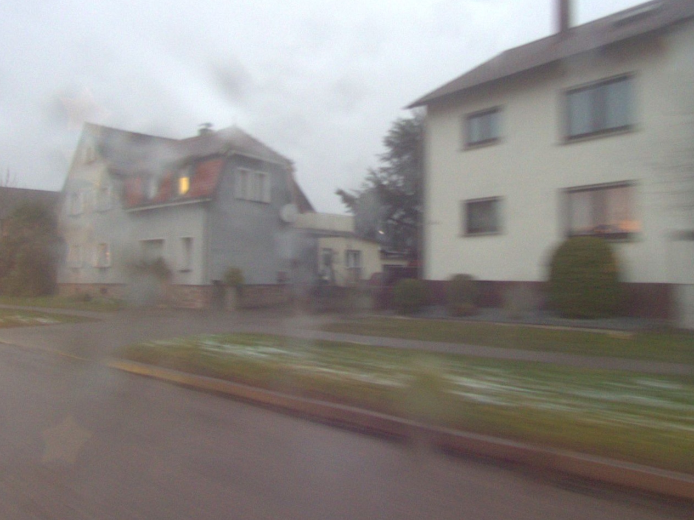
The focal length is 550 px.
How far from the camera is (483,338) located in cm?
1213

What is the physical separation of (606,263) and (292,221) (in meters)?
15.9

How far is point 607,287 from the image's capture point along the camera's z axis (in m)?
12.8

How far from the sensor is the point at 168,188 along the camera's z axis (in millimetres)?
24921

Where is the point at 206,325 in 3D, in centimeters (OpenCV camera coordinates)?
(-426, 193, 1645)

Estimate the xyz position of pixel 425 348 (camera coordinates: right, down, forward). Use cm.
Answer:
(157, 173, 1098)

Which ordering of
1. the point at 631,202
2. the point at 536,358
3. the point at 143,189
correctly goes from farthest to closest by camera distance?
the point at 143,189, the point at 631,202, the point at 536,358

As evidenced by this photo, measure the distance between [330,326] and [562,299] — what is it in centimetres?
600

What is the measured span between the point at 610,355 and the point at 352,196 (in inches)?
1346

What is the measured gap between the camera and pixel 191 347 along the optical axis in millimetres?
9704

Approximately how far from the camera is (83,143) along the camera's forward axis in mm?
29882

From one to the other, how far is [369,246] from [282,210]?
12.8 meters

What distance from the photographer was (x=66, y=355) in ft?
34.1

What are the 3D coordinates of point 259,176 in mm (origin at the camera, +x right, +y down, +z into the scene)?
(-4112, -3773, 25439)

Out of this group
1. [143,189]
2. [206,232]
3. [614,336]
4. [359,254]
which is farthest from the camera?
[359,254]

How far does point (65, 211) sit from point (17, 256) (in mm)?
6524

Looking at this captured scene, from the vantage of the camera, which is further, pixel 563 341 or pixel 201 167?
pixel 201 167

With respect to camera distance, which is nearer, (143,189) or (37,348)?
(37,348)

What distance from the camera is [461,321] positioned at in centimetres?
1457

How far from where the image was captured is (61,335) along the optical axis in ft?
45.6

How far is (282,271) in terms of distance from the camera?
2620cm

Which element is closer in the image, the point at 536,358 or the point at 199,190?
the point at 536,358

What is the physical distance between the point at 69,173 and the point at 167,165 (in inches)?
386
